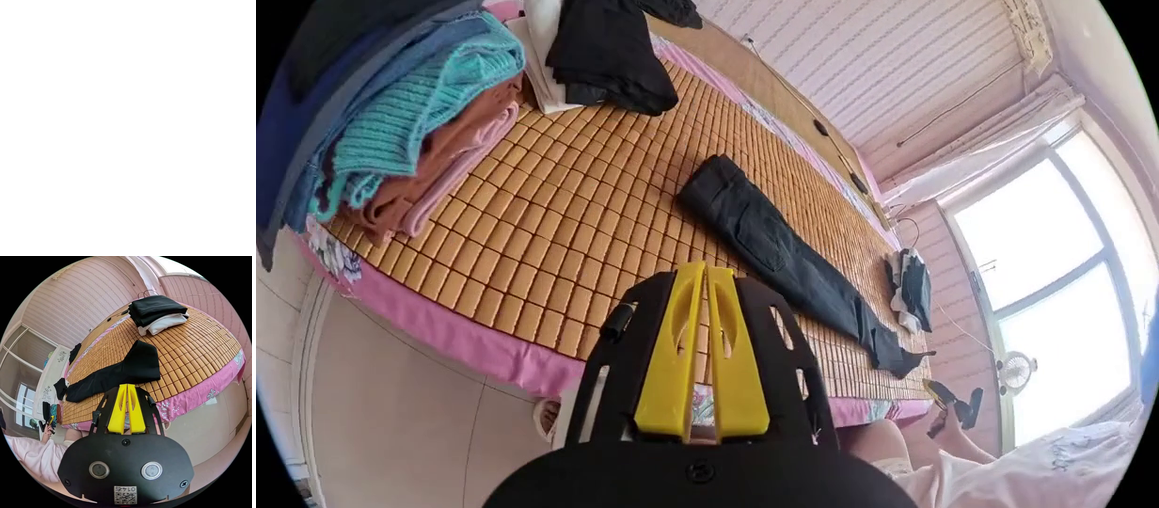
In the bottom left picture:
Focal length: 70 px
Any idea how far the spot at pixel (93, 323) is from the spot at pixel (142, 328) in inches? Leave out the unit.

67.1

Any idea how far the spot at pixel (161, 370) is from the spot at pixel (188, 349) in inches? Leave out the unit.

5.9

Any idea how far the spot at pixel (65, 348) is from the spot at pixel (178, 332) in inches? Leave out the unit.

94.5

Give the depth of the spot at pixel (188, 349) relative to the camera. Measure in inches. Leave out the unit.

8.5

Quick one: depth of the spot at pixel (161, 370) in inches? Leave out the unit.

10.3

Is the spot at pixel (93, 323) more remote from the camera than the spot at pixel (178, 332)?

yes

Compute the depth difference, the spot at pixel (142, 328) minus the spot at pixel (176, 358). Measure in inches. Leave out the unit.

3.6

